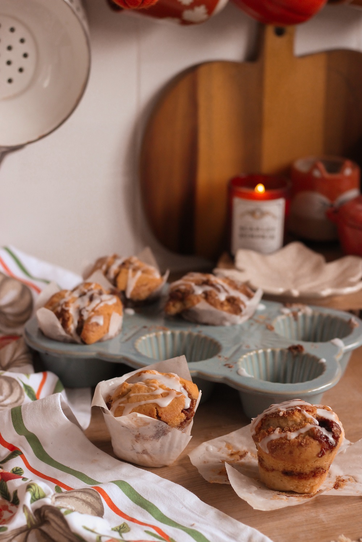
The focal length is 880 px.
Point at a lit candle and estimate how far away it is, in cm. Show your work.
Position in the image: (257, 212)
Opposite edges: (254, 250), (261, 175)
Span in pixels = sqrt((261 - 254)**2 + (250 - 175)**2) = 75 px
Actual span ~ 8.6 cm
Depth = focal length * actual span / span in pixels = 880 * 8.6 / 75 = 100.9 cm
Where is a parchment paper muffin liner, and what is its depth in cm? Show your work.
Position in the image: (142, 427)
Opposite edges: (142, 367), (147, 466)
Span in pixels = sqrt((147 - 142)**2 + (466 - 367)**2) = 99 px
Actual span ~ 8.0 cm
Depth = focal length * actual span / span in pixels = 880 * 8.0 / 99 = 71.1 cm
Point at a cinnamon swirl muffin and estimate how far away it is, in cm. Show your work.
Position in the image: (295, 445)
Opposite edges: (279, 489), (311, 405)
Span in pixels = sqrt((311 - 279)**2 + (489 - 405)**2) = 90 px
Actual span ~ 7.0 cm
Depth = focal length * actual span / span in pixels = 880 * 7.0 / 90 = 68.4 cm
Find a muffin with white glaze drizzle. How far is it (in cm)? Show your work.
Position in the image: (211, 299)
Opposite edges: (169, 295), (257, 302)
Span in pixels = sqrt((257 - 169)**2 + (302 - 295)**2) = 88 px
Actual span ~ 8.7 cm
Depth = focal length * actual span / span in pixels = 880 * 8.7 / 88 = 87.0 cm
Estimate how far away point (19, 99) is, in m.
0.859
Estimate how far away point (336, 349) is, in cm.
80.7
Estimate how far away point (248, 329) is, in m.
0.850
